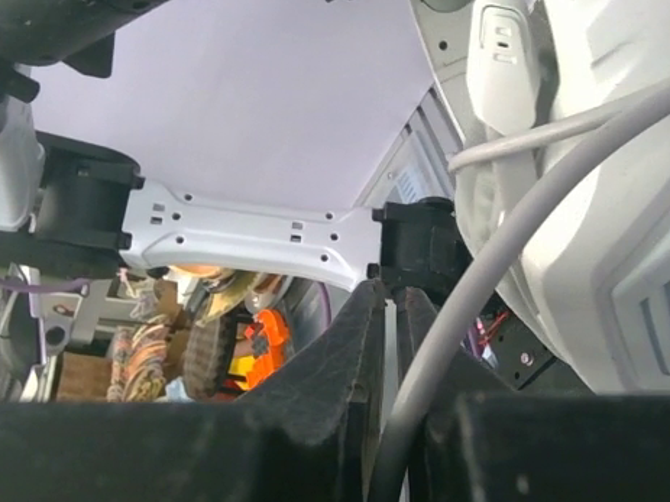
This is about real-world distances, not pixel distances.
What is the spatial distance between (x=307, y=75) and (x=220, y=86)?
0.334 ft

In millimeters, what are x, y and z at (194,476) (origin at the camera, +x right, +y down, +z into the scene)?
(-7, 12, 34)

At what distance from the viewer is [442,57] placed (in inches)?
10.45

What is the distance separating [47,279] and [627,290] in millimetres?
658

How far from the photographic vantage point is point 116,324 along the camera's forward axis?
13.149 feet

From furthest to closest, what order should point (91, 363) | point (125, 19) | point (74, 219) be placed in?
point (91, 363) → point (74, 219) → point (125, 19)

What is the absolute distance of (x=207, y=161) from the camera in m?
0.814

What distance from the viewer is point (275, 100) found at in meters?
0.767

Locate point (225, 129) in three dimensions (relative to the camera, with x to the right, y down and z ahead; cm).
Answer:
(-13.3, -15.1, 78.5)

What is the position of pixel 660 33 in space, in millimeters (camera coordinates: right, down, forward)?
(59, -39, 105)

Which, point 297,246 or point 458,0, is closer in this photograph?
point 458,0

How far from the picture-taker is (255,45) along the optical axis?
27.98 inches

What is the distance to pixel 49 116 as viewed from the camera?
2.417ft

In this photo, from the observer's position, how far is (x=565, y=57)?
0.382 ft

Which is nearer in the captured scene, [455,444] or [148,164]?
[455,444]

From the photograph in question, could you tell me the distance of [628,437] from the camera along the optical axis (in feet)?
0.105

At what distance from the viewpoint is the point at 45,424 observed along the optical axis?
36 millimetres

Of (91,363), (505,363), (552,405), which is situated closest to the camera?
(552,405)

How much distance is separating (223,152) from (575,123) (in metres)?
0.723

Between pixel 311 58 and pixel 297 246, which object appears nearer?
pixel 297 246

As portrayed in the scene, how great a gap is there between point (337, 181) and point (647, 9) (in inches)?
30.45

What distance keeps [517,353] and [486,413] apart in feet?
1.725

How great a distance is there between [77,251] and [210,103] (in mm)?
331
